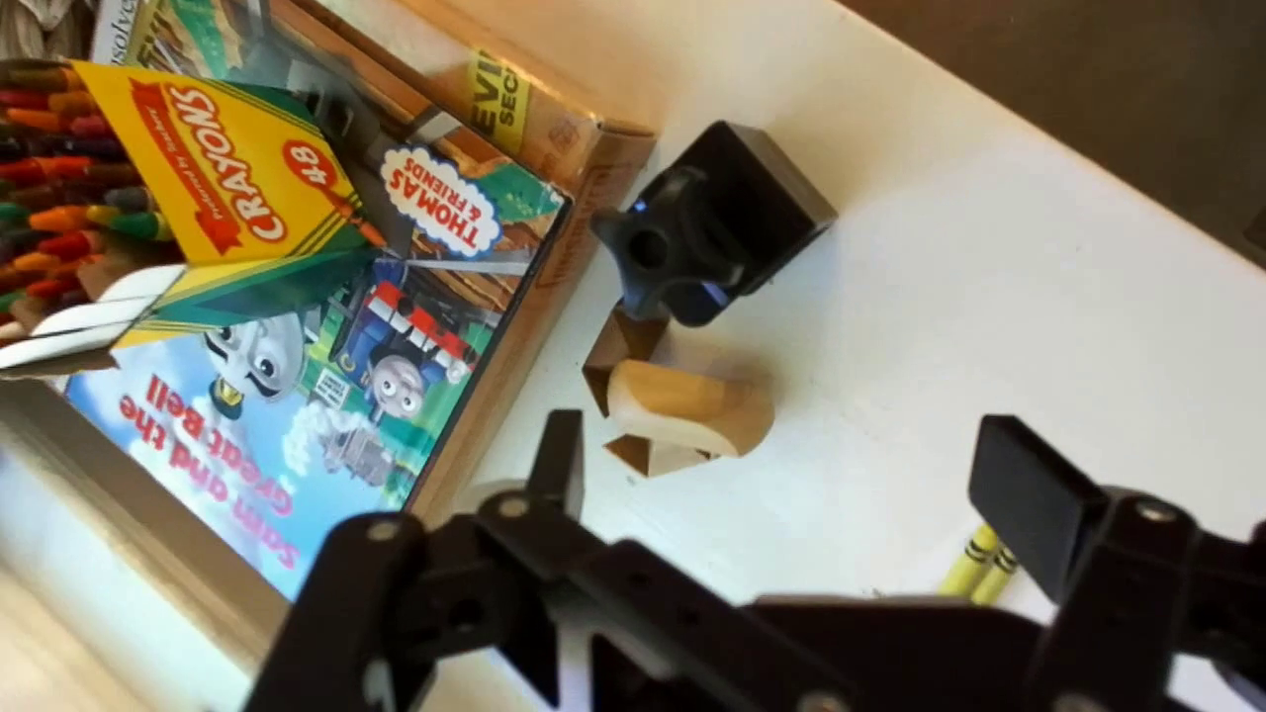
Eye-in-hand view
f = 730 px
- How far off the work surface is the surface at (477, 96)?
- 5.2 centimetres.
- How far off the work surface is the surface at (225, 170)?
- 11.8 centimetres.
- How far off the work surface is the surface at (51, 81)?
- 15.3 centimetres.
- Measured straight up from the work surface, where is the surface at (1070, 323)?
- 0.0 centimetres.
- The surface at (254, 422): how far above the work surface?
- 6.4 centimetres.
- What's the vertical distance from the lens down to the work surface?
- 29.9 centimetres.
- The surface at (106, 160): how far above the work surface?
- 15.0 centimetres.
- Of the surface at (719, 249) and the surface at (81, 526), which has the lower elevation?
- The surface at (81, 526).
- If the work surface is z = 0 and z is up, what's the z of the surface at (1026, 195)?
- 0.0 centimetres.
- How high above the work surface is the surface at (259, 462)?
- 6.5 centimetres.
